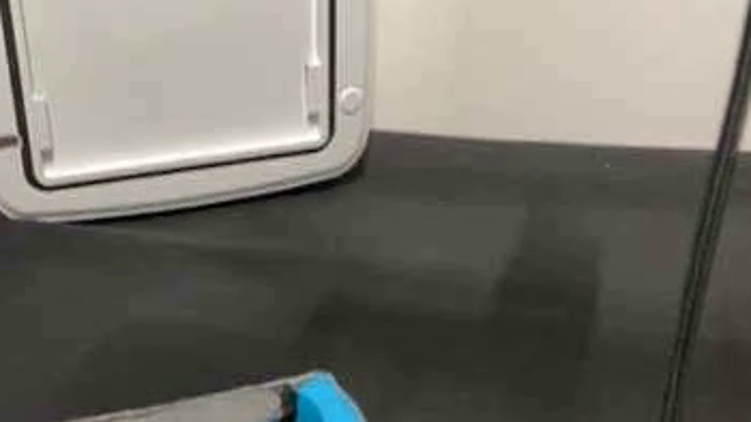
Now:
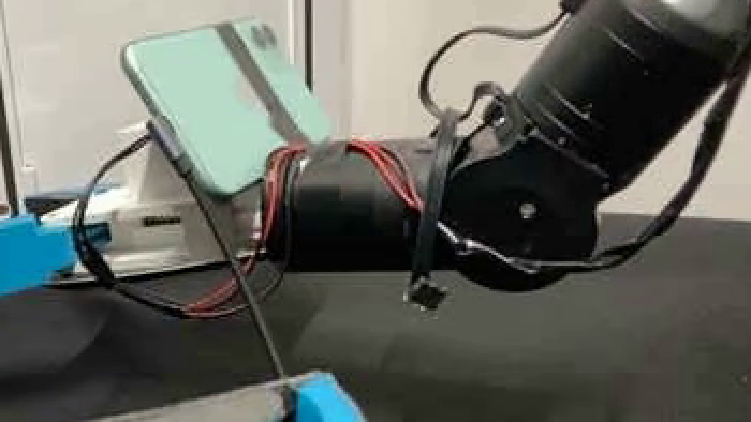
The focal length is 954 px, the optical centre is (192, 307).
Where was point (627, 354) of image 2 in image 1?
[670, 286]
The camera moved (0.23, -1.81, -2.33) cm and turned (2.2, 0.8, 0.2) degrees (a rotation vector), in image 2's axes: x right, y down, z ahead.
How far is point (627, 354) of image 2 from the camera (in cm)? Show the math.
Match in image 1: (670, 286)
Lens distortion: too large to triangulate
Depth by eye ≈ 52.1 cm
